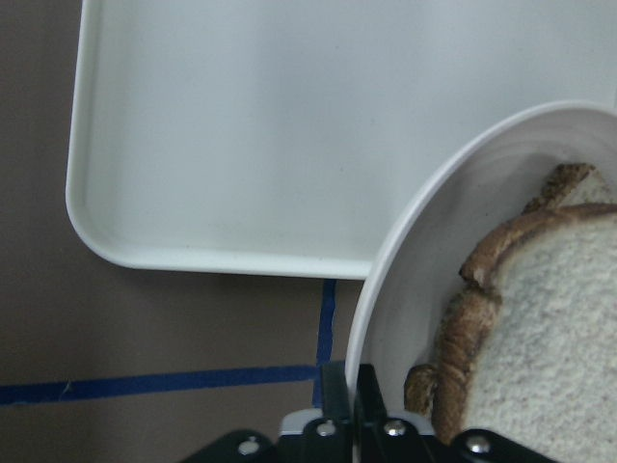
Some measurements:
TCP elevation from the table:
0.106 m
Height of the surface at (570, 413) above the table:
0.130 m
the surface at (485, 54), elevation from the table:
0.000 m
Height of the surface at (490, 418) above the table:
0.123 m
